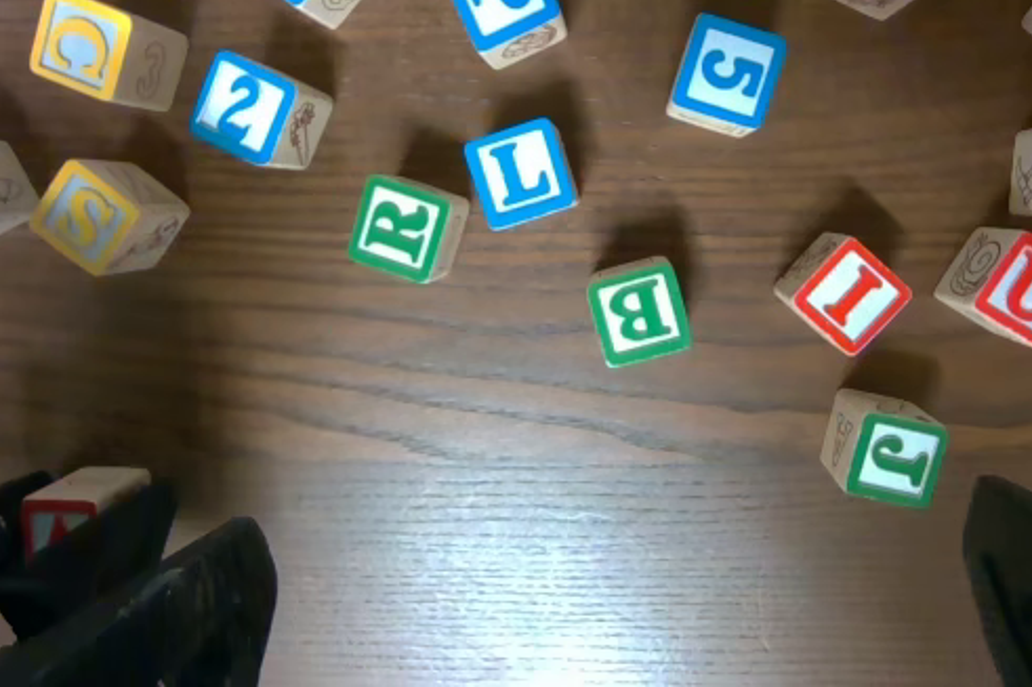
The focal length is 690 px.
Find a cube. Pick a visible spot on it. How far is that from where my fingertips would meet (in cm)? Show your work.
Where the fingertips would meet: pixel (592, 556), depth ≈ 9.5 cm
Cube: pixel (104, 53), depth ≈ 22.3 cm
Forward = object depth - fingertip depth = 22.3 - 9.5 = 12.8 cm
Right of the fingertips ≈ -16.2 cm
Down from the fingertips ≈ -11.8 cm
Distance = √(forward² + right² + down²) = √(12.8² + (-16.2)² + (-11.8)²) = 23.8 cm
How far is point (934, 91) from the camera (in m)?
0.243
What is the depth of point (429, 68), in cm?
24.9
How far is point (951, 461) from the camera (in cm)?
26.4
